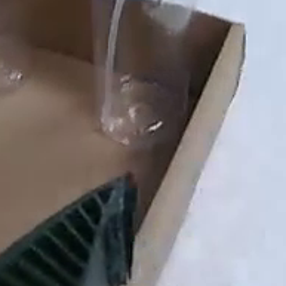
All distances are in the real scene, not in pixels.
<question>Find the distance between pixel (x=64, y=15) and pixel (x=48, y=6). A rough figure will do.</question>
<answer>10 mm</answer>
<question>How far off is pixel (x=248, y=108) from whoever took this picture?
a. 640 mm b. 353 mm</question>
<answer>b.</answer>
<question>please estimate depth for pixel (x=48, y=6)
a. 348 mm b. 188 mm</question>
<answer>a.</answer>
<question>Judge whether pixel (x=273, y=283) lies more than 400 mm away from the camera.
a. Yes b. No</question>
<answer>b.</answer>
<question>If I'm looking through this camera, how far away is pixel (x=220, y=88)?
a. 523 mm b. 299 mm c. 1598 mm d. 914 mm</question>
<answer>b.</answer>
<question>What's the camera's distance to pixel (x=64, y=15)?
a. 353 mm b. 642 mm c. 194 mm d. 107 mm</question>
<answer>a.</answer>
